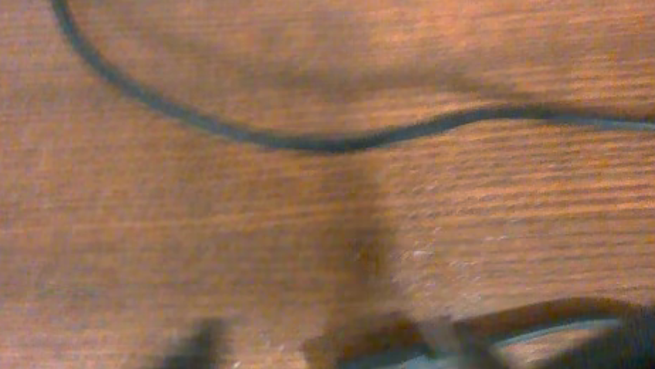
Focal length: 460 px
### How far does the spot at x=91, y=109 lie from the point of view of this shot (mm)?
134 mm

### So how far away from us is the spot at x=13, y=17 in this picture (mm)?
136 mm

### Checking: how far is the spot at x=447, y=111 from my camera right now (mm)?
135 mm

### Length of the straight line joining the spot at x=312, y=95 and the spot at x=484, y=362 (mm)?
87 mm

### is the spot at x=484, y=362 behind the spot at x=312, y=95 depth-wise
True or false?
false

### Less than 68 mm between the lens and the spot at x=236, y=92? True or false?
false

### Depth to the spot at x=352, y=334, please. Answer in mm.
128 mm

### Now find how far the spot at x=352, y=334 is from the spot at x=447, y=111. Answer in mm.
69 mm

